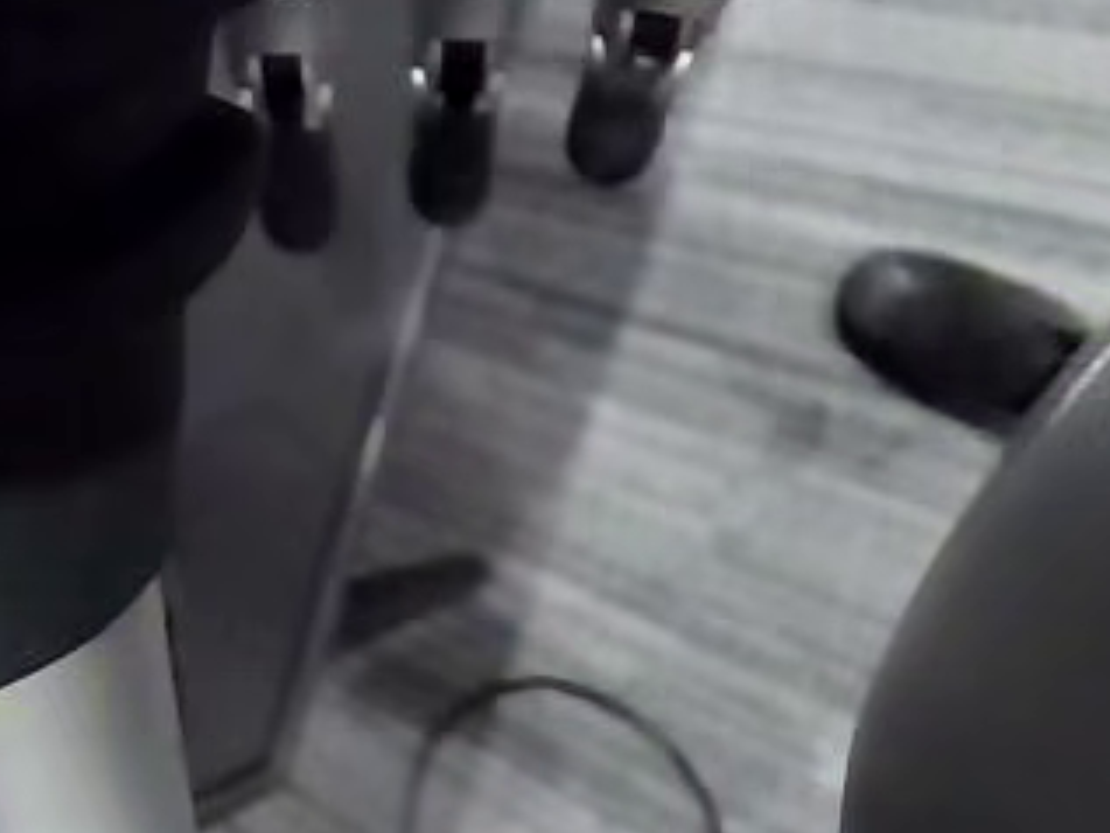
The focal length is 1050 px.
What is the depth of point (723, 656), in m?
0.580
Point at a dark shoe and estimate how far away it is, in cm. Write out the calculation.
Pixel: (975, 344)
Opposite edges: (926, 404), (979, 270)
Apparent size = sqrt((979 - 926)^2 + (404 - 270)^2) = 144 px
Actual size ≈ 7.1 cm
Depth = focal length * actual size / apparent size = 1050 * 7.1 / 144 = 51.8 cm
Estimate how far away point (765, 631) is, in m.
0.569
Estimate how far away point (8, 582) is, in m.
0.093
